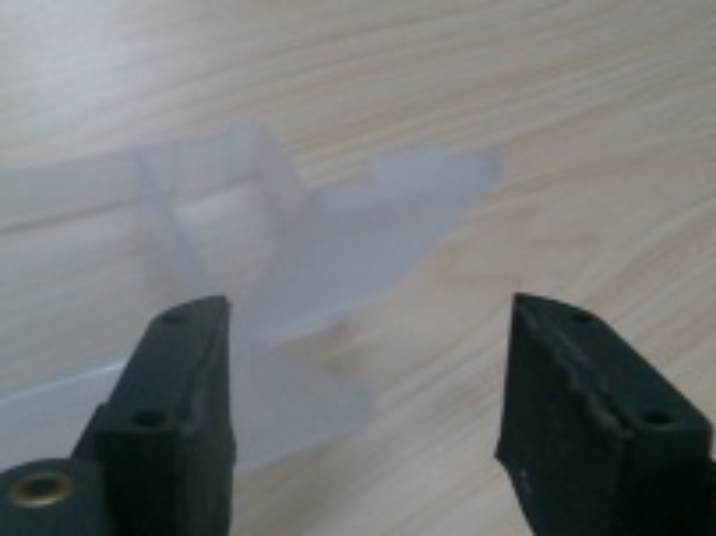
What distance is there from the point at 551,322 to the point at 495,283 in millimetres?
159

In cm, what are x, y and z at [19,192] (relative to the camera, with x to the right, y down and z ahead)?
(-10.7, -2.4, 23.6)

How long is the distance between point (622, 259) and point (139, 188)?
168 millimetres

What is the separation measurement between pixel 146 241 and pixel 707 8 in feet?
1.075

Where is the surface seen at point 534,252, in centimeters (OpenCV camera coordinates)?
(6.0, -0.5, 26.8)

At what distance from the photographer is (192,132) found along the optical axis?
27.0cm

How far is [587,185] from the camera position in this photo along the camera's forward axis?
0.981 ft

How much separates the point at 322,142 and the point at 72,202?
0.302ft

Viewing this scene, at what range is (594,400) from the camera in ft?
0.266

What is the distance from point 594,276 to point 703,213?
0.066 metres

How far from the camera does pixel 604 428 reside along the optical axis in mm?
77

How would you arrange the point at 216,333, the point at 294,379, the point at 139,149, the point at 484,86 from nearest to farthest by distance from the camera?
1. the point at 216,333
2. the point at 294,379
3. the point at 139,149
4. the point at 484,86

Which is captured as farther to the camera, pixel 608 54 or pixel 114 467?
pixel 608 54

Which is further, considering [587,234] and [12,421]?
[587,234]

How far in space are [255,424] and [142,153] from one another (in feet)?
0.355

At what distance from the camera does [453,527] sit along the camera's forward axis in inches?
7.72

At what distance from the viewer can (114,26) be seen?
301mm

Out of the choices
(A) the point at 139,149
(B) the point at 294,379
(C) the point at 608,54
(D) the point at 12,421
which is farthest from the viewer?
(C) the point at 608,54

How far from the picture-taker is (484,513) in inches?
7.89

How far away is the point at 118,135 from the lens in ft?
0.858

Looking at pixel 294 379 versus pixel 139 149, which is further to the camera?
pixel 139 149

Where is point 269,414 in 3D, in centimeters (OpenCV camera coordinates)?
(-2.4, 4.0, 20.4)

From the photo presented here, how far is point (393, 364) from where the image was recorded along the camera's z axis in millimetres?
225
